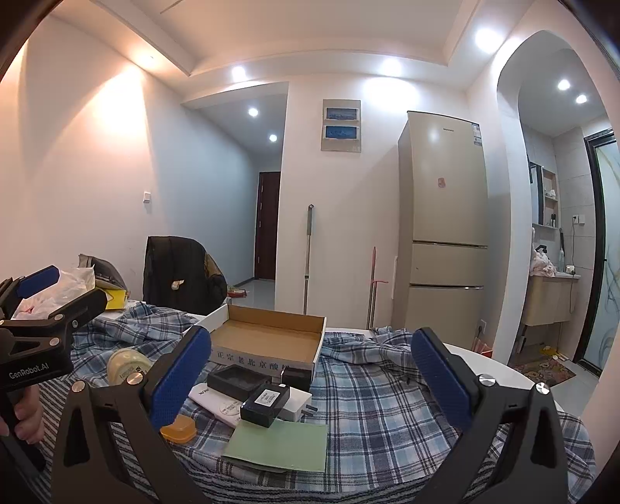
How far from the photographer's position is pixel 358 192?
5.707 feet

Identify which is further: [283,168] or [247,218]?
[247,218]

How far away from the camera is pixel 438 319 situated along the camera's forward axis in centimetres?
124.3

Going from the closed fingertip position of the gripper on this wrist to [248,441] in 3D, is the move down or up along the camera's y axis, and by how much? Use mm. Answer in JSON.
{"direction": "down", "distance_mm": 142}

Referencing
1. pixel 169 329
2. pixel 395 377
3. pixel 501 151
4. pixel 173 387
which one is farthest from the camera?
pixel 501 151

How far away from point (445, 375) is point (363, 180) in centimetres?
180.9

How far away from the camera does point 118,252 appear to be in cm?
150.8

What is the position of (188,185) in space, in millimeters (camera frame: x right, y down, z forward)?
(-1403, -855, 2416)

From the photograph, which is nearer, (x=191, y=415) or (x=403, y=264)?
(x=191, y=415)

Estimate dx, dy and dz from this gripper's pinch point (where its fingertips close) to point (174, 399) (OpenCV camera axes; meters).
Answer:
(-0.053, 0.018, -0.060)

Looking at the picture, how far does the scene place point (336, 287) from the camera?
5.931ft

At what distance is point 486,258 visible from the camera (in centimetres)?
115.5

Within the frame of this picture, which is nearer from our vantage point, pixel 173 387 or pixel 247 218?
pixel 173 387

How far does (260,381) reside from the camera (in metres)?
0.29

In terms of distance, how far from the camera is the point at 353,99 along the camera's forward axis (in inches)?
65.90

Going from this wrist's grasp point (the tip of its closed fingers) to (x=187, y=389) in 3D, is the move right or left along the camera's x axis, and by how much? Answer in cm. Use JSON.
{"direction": "left", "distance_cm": 5.2}

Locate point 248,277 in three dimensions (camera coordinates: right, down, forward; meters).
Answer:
(-1.147, 0.348, 4.408)

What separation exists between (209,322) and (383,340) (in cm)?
36.1

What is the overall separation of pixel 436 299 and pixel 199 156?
2.89 m

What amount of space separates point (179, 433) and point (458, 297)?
145.8 centimetres

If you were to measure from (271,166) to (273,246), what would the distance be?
5.239 feet

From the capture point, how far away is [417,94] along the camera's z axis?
1.57 meters

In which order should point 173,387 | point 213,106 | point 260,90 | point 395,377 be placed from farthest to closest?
point 213,106, point 260,90, point 395,377, point 173,387

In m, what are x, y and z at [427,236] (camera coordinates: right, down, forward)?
(0.665, -0.125, 1.220)

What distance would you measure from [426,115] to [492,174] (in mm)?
744

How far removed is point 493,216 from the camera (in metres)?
1.37

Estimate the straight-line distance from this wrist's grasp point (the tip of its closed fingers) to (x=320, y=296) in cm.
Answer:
172.6
